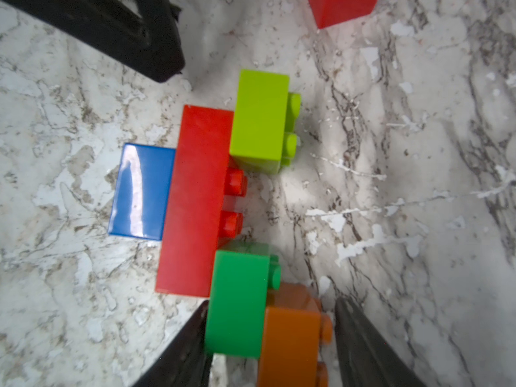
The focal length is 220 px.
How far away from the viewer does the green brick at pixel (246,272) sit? 76 mm
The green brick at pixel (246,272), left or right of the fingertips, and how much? 9 mm left
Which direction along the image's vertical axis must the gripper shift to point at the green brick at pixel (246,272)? up
